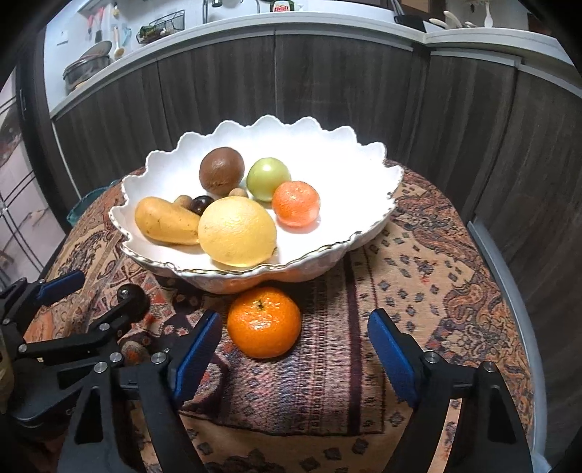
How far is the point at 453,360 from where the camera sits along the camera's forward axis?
121 mm

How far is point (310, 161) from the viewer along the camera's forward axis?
0.925 ft

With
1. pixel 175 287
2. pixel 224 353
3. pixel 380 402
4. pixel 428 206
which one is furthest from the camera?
pixel 428 206

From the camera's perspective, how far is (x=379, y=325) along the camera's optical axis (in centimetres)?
9.2

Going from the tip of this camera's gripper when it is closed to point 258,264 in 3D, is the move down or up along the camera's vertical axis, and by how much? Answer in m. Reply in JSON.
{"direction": "up", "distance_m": 0.026}

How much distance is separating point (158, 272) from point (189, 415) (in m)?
0.10

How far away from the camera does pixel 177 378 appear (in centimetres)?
6.1

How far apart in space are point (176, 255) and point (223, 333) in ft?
0.26

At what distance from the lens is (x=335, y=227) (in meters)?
0.21

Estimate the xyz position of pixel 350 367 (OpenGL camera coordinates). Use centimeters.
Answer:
(3.7, -7.7, -13.0)

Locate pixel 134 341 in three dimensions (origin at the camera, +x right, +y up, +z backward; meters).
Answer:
(-0.129, -0.073, -0.136)

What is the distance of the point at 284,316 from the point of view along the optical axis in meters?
0.13

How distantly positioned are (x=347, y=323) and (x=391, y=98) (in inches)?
26.27

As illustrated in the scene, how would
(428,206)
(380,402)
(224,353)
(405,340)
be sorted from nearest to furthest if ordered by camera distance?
(405,340) → (380,402) → (224,353) → (428,206)

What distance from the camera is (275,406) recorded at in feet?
0.37

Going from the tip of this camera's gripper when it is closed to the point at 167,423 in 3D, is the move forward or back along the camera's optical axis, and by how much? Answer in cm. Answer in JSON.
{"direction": "back", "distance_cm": 8.8}

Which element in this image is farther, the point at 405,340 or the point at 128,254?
the point at 128,254

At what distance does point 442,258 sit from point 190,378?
230 mm

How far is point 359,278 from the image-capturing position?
0.593 ft

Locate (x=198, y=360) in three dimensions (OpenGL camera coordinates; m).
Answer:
(-0.039, -0.045, -0.078)

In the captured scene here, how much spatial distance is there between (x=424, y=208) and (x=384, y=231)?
3.46 inches

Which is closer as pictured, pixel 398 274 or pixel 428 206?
pixel 398 274

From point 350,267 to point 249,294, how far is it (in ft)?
0.31

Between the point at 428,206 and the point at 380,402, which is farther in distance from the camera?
the point at 428,206

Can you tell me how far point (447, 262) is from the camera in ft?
0.62

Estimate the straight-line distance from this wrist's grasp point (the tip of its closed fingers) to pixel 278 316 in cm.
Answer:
1.1

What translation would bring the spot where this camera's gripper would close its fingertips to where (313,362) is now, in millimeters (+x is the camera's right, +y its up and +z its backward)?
(12, -37, -5)
